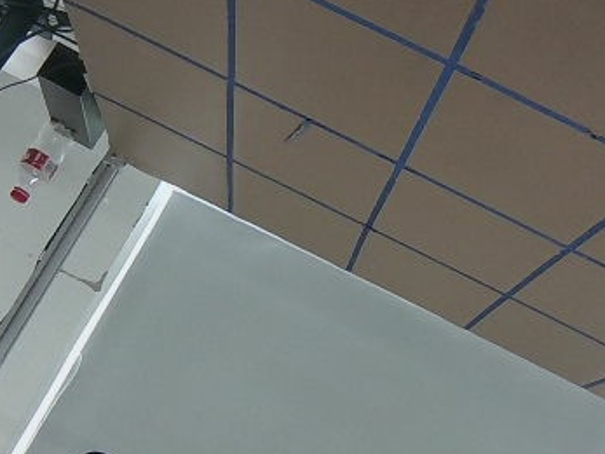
Operator: Figure out whether the point at (279, 231) or the point at (244, 416) is nearer the camera.
Robot: The point at (279, 231)
Operator: Can you measure the point at (279, 231) to the point at (203, 262)? A rough figure will do.
Robot: 4ft
Operator: Which is nearer to the camera, would you say: the point at (203, 262) or the point at (384, 259)?
Robot: The point at (384, 259)
Operator: camera to the point at (401, 393) longer than camera to the point at (370, 109)?
Robot: Yes
Operator: Does the gap between the lens and the point at (447, 11) exceed 1ft?
Robot: Yes
